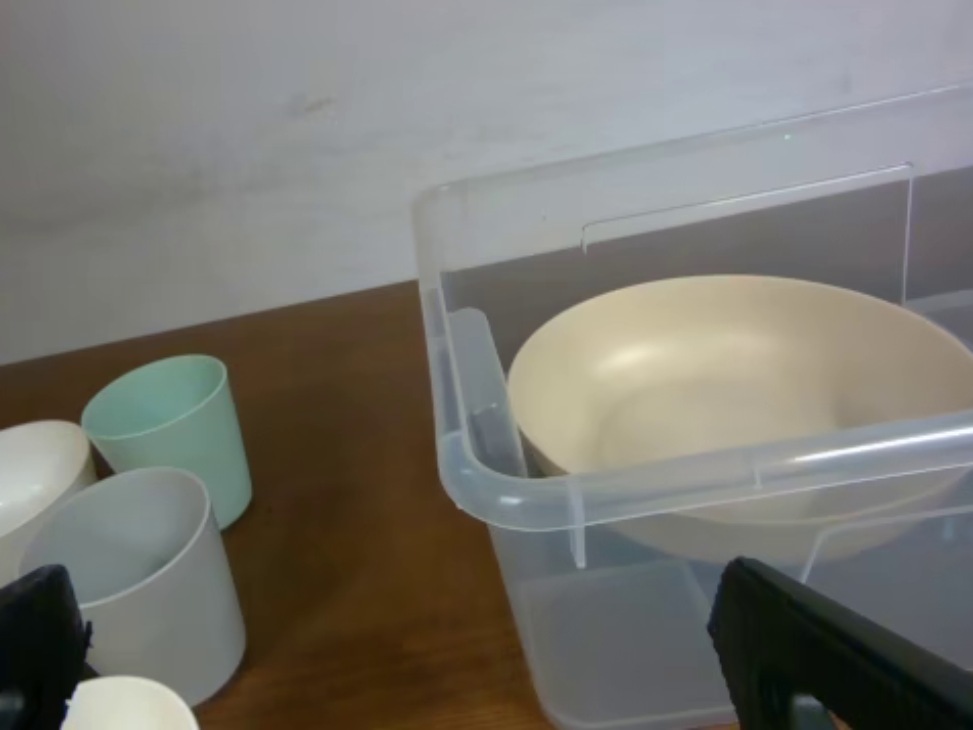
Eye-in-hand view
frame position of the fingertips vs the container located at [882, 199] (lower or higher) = lower
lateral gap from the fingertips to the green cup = left: 11 cm
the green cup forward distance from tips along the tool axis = 21 cm
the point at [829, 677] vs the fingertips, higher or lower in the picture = lower
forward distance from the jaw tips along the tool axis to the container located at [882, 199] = 32 cm
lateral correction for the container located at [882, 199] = right
